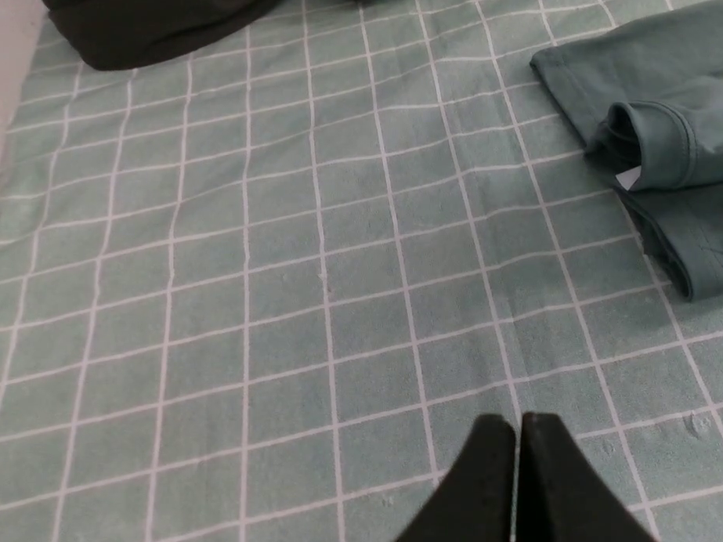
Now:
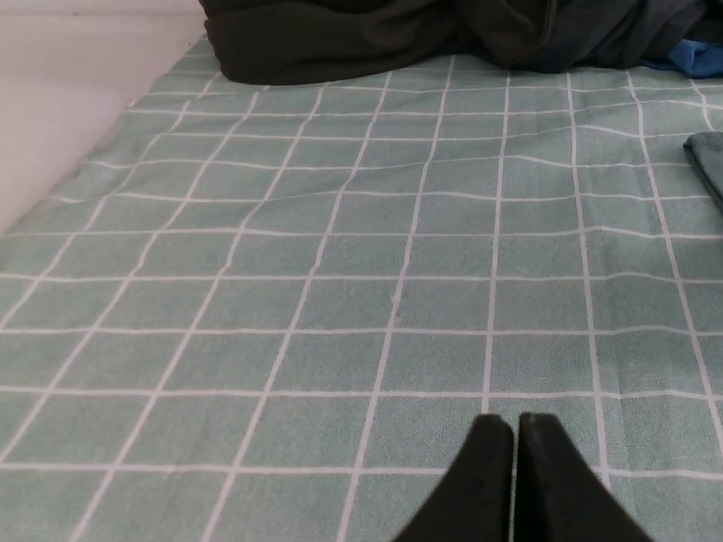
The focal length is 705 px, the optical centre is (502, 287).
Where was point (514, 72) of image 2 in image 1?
[363, 2]
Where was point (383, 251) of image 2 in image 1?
[299, 231]
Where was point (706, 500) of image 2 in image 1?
[581, 385]
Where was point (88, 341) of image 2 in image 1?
[85, 373]
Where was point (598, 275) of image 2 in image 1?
[479, 215]
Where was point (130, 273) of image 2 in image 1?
[93, 303]
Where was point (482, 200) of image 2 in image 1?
[369, 159]
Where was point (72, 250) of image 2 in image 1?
[31, 293]
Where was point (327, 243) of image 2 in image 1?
[249, 235]
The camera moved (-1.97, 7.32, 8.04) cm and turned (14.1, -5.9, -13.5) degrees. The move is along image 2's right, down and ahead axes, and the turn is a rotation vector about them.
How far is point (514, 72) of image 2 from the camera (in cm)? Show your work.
Match in image 1: (363, 2)
Lens distortion: small
Corrected for the turn = (363, 2) rotated by (-14.1, 5.9, 13.5) degrees = (489, 176)
Shift in y = 176 - 72 = 104 px
Pixels from centre = 176 - 287 = -111 px
Depth = (focal length * move down - pixels from centre * move ahead) / shift = (705 * 7.32 - (-111) * 8.04) / 104 = (5160.6 - (-892.44)) / 104 = 6053.04 / 104 = 58.2 cm
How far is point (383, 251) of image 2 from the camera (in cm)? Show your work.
Match in image 1: (299, 231)
Lens distortion: small
Corrected for the turn = (299, 231) rotated by (-14.1, 5.9, 13.5) degrees = (373, 367)
Shift in y = 367 - 251 = 116 px
Pixels from centre = 367 - 287 = 80 px
Depth = (focal length * move down - pixels from centre * move ahead) / shift = (705 * 7.32 - 80 * 8.04) / 116 = (5160.6 - 643.2) / 116 = 4517.4 / 116 = 38.9 cm
